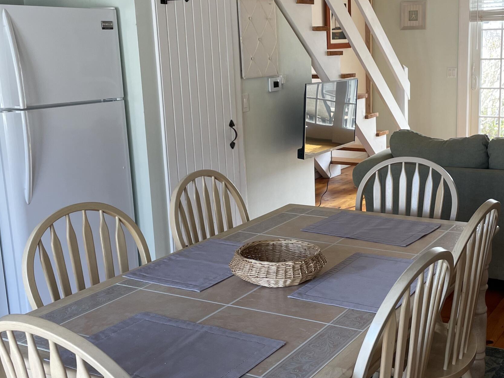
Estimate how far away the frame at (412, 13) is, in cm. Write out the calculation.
Opposite edges: (412, 1), (412, 29)
Physical span: about 32.5 cm
Apparent span = 29 - 1 = 28 px
Focal length: about 680 px
Depth = focal length * physical span / apparent span = 680 * 32.5 / 28 = 789.3 cm
